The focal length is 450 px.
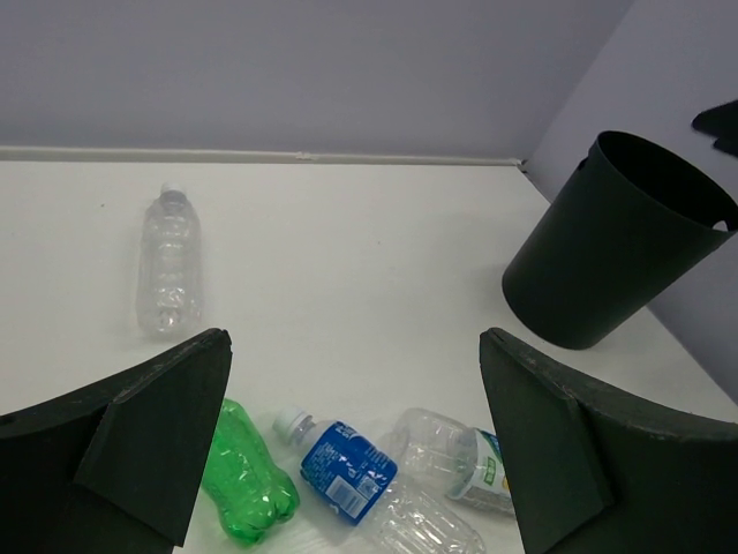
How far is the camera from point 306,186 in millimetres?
709

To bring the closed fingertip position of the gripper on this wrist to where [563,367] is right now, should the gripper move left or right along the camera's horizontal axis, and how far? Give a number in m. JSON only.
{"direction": "right", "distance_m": 0.050}

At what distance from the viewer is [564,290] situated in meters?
0.590

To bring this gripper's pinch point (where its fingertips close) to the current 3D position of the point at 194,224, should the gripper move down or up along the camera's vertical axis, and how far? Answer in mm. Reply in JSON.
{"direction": "up", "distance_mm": 87}

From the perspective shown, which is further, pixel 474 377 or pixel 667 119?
pixel 667 119

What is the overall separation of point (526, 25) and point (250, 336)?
2.249ft

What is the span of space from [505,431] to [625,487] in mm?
60

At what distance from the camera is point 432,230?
0.736 m

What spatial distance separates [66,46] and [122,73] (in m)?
0.062

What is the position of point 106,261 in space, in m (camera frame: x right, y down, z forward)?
(-0.298, -0.025, 0.502)

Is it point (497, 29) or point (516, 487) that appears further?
point (497, 29)

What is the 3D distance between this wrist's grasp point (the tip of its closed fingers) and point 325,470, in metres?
0.271

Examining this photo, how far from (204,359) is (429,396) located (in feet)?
1.380

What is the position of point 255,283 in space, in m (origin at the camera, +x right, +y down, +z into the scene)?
(-0.142, 0.000, 0.548)

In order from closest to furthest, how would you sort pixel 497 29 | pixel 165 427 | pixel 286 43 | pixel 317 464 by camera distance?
pixel 165 427, pixel 317 464, pixel 286 43, pixel 497 29

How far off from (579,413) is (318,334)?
460 mm

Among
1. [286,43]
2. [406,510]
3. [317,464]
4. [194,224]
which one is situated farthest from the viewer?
[286,43]

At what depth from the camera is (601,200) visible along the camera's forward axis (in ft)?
1.704

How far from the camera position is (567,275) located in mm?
579

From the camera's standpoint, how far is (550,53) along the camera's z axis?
0.826 m

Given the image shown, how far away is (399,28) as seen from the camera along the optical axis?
0.675 metres

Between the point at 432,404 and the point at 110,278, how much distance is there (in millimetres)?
383

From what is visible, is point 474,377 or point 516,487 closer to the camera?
point 516,487

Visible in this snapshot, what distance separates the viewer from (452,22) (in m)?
0.703

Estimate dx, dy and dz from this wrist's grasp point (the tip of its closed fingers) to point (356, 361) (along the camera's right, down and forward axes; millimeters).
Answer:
(-12, 73, 368)

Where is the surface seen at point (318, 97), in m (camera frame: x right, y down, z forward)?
(-0.085, -0.295, 0.713)

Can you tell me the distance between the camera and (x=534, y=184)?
1.035m
